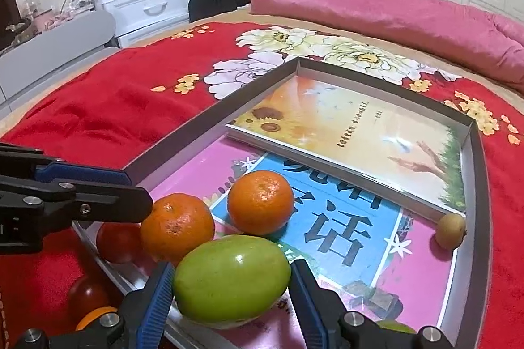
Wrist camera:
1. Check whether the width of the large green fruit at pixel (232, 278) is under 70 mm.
yes
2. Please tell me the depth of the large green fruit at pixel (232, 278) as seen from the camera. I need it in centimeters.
approximately 10.7 cm
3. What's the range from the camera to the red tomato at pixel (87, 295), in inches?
approximately 5.1 in
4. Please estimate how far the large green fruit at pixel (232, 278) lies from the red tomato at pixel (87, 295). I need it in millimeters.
approximately 86 mm
